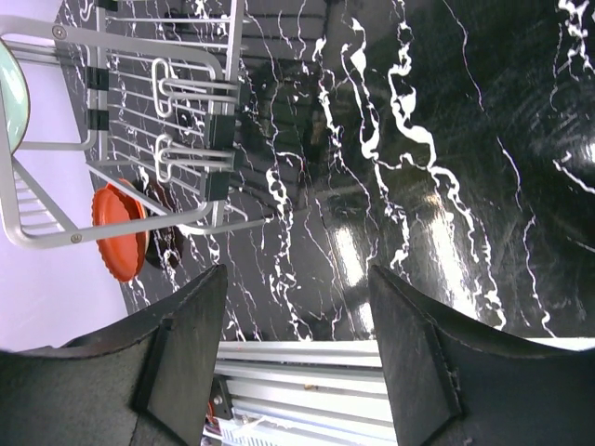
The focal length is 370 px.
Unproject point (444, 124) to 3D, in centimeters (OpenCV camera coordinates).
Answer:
(11.1, -8.0, 28.0)

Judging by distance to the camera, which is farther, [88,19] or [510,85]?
[88,19]

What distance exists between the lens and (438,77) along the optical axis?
0.28 m

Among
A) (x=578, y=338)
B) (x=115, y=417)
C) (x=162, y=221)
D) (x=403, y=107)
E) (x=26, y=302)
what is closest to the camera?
(x=115, y=417)

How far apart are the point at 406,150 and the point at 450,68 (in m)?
0.07

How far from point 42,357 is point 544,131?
28.5cm

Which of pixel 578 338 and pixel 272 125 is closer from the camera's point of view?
pixel 578 338

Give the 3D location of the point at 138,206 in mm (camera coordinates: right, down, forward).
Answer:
(-269, -34, 599)

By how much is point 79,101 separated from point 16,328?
1.554 ft

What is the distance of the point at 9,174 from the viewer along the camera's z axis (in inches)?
9.41

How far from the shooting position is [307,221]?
392 mm

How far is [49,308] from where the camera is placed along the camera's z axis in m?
0.75

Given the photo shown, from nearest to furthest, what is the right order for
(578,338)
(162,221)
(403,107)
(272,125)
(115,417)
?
(115,417)
(578,338)
(403,107)
(162,221)
(272,125)

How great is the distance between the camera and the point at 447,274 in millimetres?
299

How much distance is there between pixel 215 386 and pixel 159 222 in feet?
1.11

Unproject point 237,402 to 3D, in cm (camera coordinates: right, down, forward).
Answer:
(-9.6, 26.4, 54.4)

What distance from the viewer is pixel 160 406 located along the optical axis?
79 millimetres

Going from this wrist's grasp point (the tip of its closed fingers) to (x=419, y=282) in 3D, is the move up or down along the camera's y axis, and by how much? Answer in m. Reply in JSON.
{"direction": "down", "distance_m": 0.029}

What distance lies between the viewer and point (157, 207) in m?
0.41

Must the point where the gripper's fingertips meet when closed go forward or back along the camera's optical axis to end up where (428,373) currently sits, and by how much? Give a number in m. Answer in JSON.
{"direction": "back", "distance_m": 0.068}

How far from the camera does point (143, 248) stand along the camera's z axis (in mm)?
608

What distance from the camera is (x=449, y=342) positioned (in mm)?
73

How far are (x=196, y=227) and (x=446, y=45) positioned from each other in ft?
0.90

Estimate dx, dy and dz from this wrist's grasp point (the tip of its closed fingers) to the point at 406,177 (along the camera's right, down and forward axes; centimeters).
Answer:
(9.1, -6.1, 15.9)

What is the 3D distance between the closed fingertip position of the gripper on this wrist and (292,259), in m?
0.27

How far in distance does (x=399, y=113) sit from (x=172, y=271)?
0.46m

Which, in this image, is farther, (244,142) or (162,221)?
(244,142)
